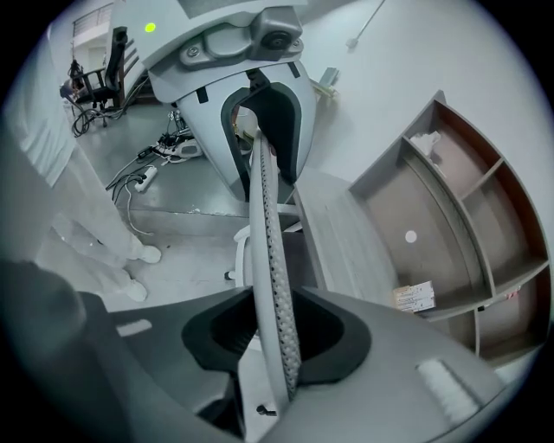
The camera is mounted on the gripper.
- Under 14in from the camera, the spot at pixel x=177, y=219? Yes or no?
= no
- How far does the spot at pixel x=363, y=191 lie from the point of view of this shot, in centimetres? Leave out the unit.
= 59.1
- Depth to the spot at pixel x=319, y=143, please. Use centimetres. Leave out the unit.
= 94.0
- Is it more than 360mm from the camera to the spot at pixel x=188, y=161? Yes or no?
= yes
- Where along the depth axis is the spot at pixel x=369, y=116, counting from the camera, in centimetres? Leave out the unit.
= 53.9
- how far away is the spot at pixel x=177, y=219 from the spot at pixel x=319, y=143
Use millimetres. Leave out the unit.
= 1159
